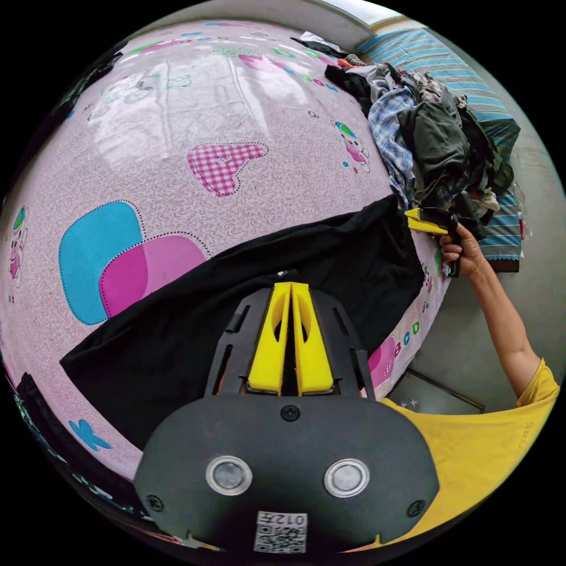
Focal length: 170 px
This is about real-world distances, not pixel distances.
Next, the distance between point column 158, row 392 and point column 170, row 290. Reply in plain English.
That's roughly 14.6 centimeters.
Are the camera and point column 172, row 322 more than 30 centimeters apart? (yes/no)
No.
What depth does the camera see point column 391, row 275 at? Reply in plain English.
About 35.1 centimeters from the camera.
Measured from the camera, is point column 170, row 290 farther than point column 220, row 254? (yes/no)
No.
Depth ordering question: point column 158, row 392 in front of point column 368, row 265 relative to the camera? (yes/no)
Yes.
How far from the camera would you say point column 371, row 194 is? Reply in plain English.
It's 35.3 centimeters away.
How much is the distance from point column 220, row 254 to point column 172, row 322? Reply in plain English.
It comes to 10.6 centimeters.
